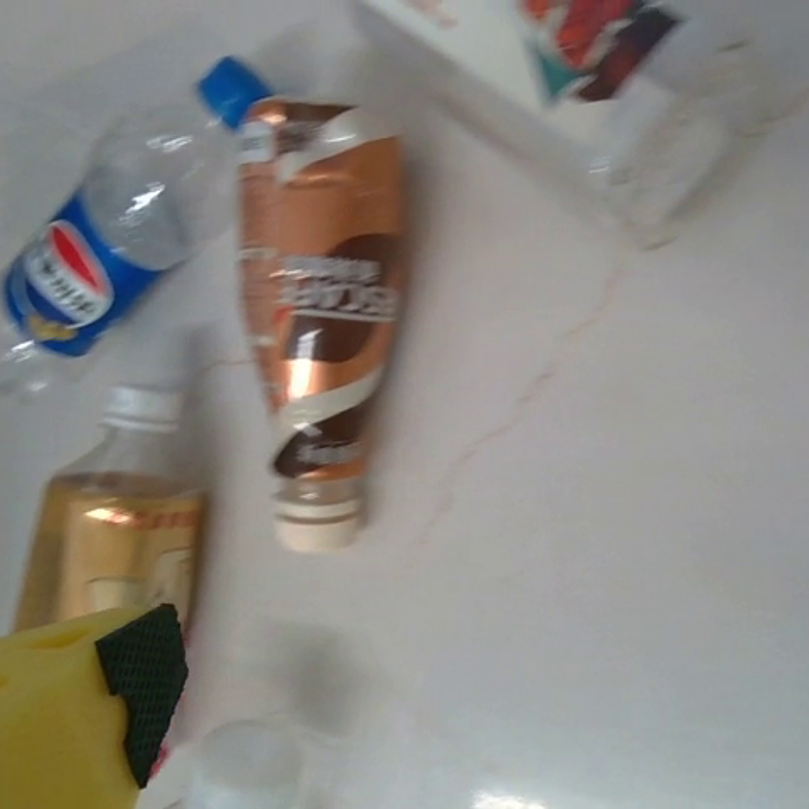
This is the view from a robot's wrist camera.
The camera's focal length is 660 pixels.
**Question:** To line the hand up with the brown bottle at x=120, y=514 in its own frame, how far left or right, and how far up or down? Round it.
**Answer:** Left by 16 centimetres; down by 9 centimetres.

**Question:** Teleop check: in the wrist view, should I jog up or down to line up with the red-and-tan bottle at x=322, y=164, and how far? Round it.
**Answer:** Up by 4 centimetres.

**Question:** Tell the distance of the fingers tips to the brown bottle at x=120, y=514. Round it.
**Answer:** 24 centimetres.

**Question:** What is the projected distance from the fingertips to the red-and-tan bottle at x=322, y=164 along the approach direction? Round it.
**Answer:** 17 centimetres.

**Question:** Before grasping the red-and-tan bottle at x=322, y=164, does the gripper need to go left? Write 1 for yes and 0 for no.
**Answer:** 1

